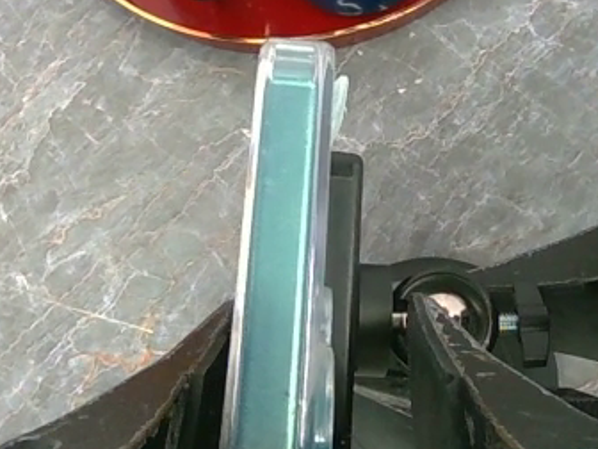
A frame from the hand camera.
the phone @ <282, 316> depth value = 9.2 centimetres.
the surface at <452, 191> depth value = 35.2 centimetres.
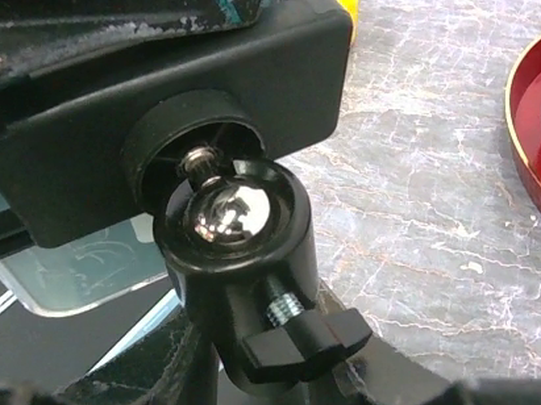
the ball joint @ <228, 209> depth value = 8.6 centimetres.
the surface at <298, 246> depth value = 8.3 centimetres.
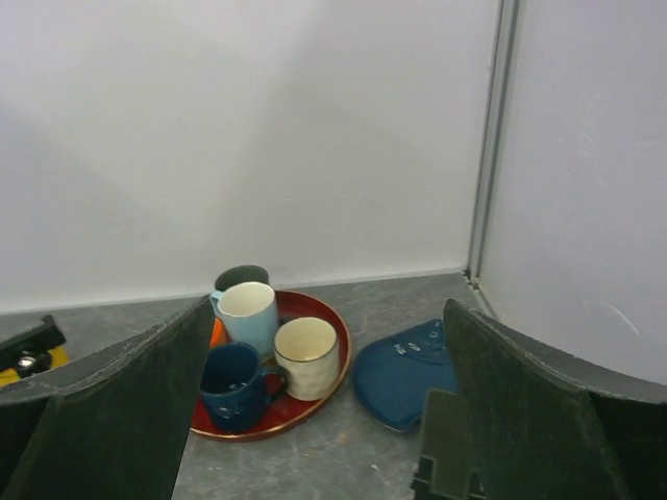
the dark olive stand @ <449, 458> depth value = 38.7 centimetres.
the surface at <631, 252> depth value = 41.9 centimetres.
